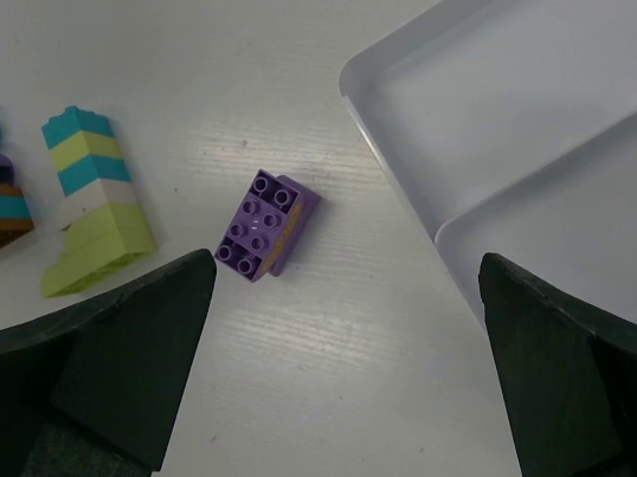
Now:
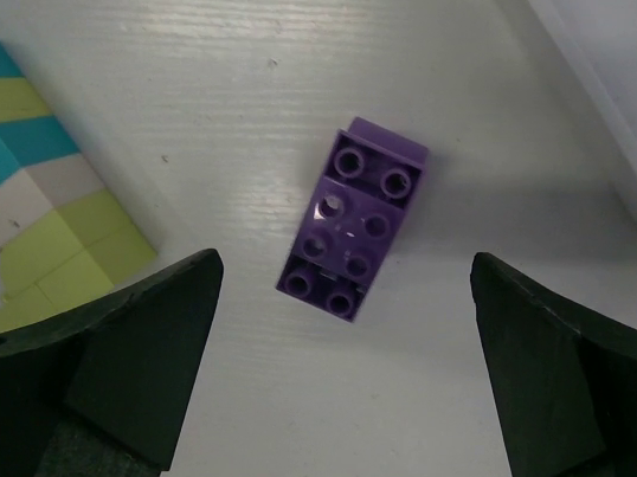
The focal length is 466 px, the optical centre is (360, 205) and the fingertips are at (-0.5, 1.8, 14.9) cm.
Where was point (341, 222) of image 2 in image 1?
[252, 217]
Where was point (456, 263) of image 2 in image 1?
[333, 271]
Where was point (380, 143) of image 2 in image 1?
[280, 178]
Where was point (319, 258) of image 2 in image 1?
[237, 237]
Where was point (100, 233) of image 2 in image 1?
[128, 224]
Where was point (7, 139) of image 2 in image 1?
[96, 162]
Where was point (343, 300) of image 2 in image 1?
[247, 263]
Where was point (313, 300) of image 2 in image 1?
[230, 262]
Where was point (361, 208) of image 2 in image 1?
[263, 210]
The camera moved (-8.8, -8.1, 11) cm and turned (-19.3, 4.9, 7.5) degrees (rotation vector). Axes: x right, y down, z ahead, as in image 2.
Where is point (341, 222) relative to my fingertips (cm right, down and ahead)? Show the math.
Same point in image 1: (252, 217)
Lens distortion: small
With the camera's turn undone = (252, 217) rotated by (19.3, -4.9, -7.5) degrees = (195, 72)
Shift in y = 72 − 222 = -150 px
Pixels from centre = 72 − 205 = -133 px
Depth = (focal length × move down − pixels from centre × move ahead) ÷ shift = (466 × (-8.1) − (-133) × 11) ÷ (-150) = (-3774.6 − (-1463)) ÷ (-150) = -2311.6 ÷ (-150) = 15.4 cm
Right of the camera = (x − centre x) × depth ÷ focal length = (341 − 360) × 15.4 ÷ 466 = -0.6 cm
Down from the camera = (y − centre y) × depth ÷ focal length = (222 − 205) × 15.4 ÷ 466 = 0.6 cm
From the fingertips = (right, down, depth) − fingertips = (-0.6, 0.6, 15.4) − (-0.5, 1.8, 14.9) = (-0.1, -1.2, 0.5) cm
Would closing now pinch that exact spot? maybe
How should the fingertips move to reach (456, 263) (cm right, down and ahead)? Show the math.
Same point in image 1: (333, 271)
Lens distortion: small
With the camera's turn undone = (333, 271) rotated by (19.3, -4.9, -7.5) degrees = (291, 118)
Shift in x = 291 − 456 = -165 px
Pixels from centre = 291 − 360 = -69 px
Depth = (focal length × move right − pixels from centre × move ahead) ÷ shift = (466 × (-8.8) − (-69) × 11) ÷ (-165) = (-4100.8 − (-759)) ÷ (-165) = -3341.8 ÷ (-165) = 20.3 cm
Right of the camera = (x − centre x) × depth ÷ focal length = (456 − 360) × 20.3 ÷ 466 = 4.2 cm
Down from the camera = (y − centre y) × depth ÷ focal length = (263 − 205) × 20.3 ÷ 466 = 2.5 cm
From the fingertips = (right, down, depth) − fingertips = (4.2, 2.5, 20.3) − (-0.5, 1.8, 14.9) = (4.7, 0.7, 5.4) cm
Would closing now pinch that exact spot? no
